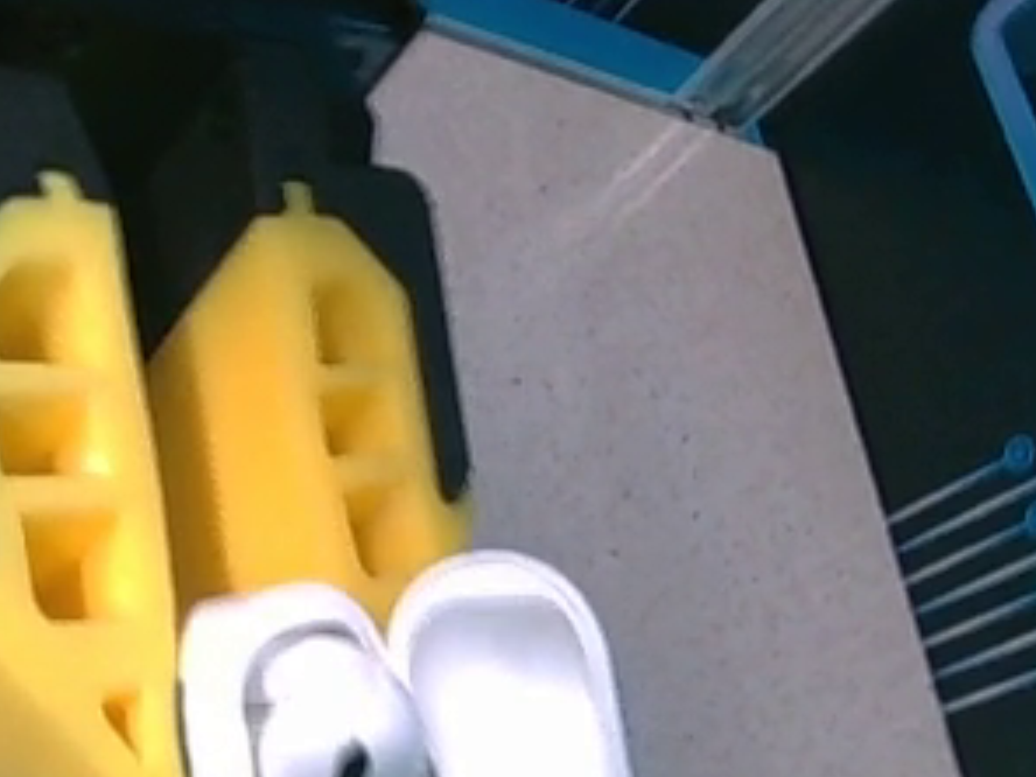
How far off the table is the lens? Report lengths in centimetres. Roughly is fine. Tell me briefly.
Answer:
The camera is at 45 cm.
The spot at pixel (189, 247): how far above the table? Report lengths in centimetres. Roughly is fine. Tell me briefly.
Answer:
Its height is 33 cm.
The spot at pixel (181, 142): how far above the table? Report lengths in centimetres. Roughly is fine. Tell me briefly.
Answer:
It's 34 cm up.
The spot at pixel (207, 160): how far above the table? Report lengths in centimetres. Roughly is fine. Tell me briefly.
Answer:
It's 34 cm up.
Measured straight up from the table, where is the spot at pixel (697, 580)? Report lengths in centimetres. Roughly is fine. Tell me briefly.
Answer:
It's 0 cm up.
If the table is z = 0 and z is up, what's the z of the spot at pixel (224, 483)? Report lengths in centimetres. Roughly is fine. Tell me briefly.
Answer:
Its height is 33 cm.
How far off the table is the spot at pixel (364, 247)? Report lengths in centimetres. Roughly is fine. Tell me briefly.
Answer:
It's 35 cm up.
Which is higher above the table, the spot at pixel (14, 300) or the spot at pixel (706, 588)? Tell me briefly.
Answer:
The spot at pixel (14, 300) is higher.
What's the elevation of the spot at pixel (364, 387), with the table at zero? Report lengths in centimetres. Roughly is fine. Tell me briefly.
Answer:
Its height is 34 cm.
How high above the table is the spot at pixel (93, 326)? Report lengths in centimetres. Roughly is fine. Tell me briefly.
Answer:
It's 35 cm up.
